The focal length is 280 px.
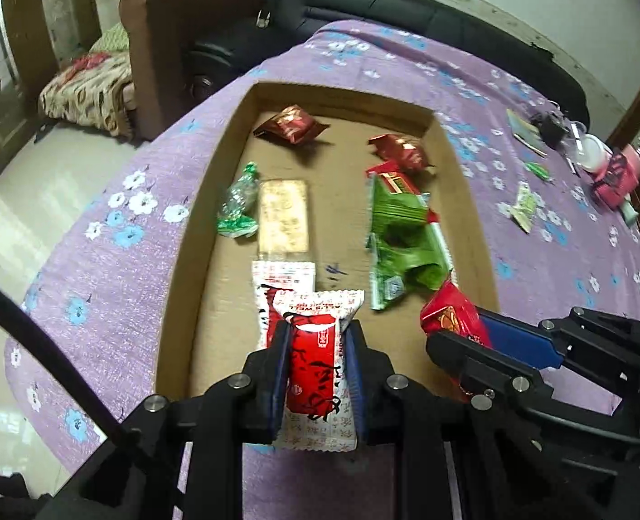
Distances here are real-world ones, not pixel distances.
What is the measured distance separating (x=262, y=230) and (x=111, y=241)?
0.409 ft

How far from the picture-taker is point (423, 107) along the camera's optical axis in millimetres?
258

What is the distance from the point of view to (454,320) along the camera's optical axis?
11.7cm

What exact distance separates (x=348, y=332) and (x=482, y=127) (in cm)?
40.8

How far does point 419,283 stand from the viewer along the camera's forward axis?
0.573 feet

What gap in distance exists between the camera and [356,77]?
1.126 ft

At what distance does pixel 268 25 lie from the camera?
1.042m

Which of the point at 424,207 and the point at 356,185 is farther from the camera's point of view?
the point at 356,185

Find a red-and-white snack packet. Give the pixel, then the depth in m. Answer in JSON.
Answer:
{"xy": [316, 360], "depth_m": 0.102}

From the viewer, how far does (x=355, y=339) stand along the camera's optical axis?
10.1 centimetres

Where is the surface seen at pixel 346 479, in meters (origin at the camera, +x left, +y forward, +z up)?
(-0.016, 0.128, -0.131)

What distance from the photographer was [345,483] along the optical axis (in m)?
0.127

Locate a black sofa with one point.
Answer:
(409,11)

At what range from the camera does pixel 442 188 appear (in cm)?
24.7

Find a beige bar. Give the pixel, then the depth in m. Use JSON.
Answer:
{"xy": [283, 219], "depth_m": 0.193}

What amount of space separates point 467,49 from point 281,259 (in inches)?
57.49

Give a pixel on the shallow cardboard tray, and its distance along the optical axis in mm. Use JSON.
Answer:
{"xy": [177, 280], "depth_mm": 144}

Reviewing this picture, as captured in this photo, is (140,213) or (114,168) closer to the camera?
(140,213)

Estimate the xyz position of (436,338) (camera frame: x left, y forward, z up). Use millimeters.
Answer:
(-50, 109, -34)

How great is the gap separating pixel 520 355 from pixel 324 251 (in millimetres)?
142

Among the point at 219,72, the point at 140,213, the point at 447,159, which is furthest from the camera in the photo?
the point at 219,72

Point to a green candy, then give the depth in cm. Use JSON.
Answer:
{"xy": [239, 203], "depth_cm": 18.9}

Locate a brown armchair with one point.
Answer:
[173, 20]
